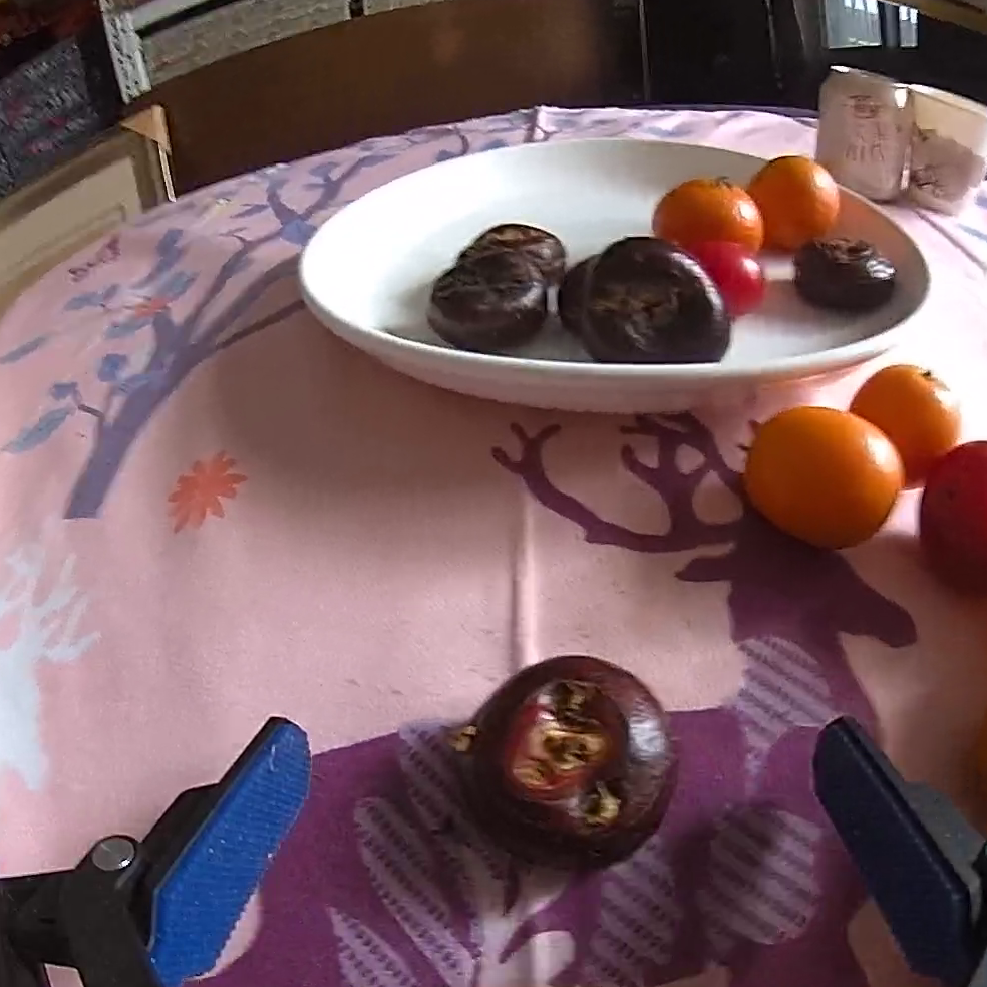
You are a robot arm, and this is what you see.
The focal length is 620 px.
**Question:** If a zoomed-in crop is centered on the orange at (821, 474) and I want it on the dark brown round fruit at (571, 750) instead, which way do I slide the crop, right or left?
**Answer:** left

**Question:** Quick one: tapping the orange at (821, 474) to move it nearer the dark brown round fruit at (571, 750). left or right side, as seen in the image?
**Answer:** right

